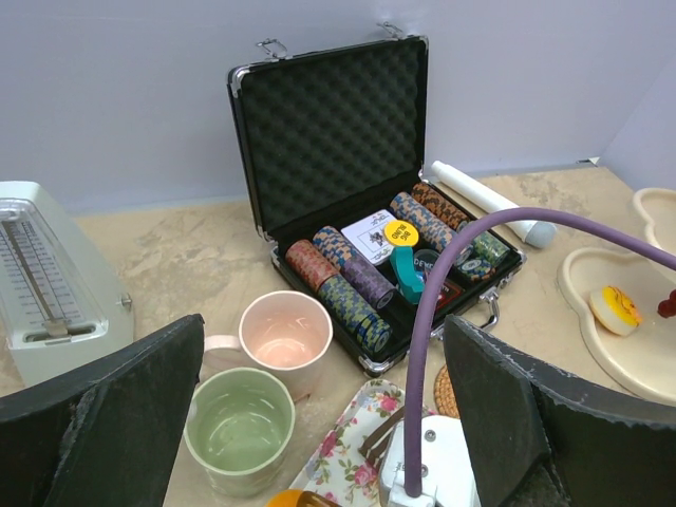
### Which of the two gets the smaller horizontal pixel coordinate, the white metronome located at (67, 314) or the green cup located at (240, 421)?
the white metronome

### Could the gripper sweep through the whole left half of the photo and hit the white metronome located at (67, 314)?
yes

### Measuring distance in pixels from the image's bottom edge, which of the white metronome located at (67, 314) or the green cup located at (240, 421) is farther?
the white metronome

